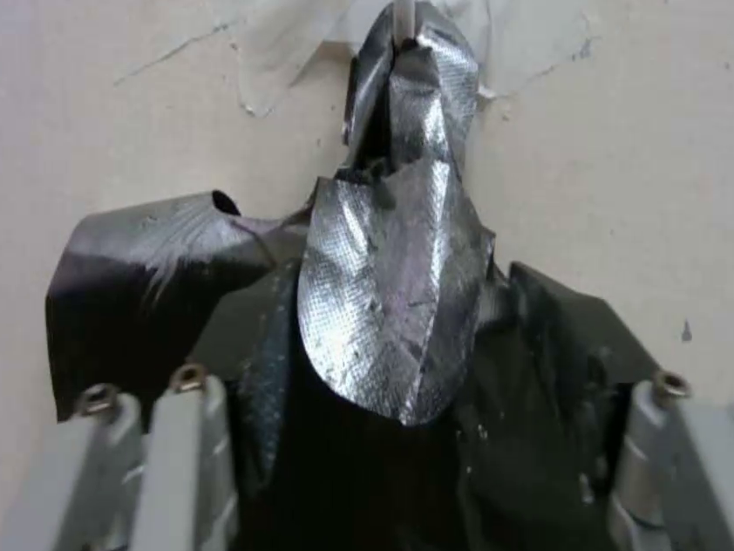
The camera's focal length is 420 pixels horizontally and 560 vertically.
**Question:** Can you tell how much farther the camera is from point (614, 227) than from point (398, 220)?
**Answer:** Point (614, 227) is 63mm farther back.

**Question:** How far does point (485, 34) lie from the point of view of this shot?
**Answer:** It's 167mm away.

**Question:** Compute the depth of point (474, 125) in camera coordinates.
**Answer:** Close to 177mm.

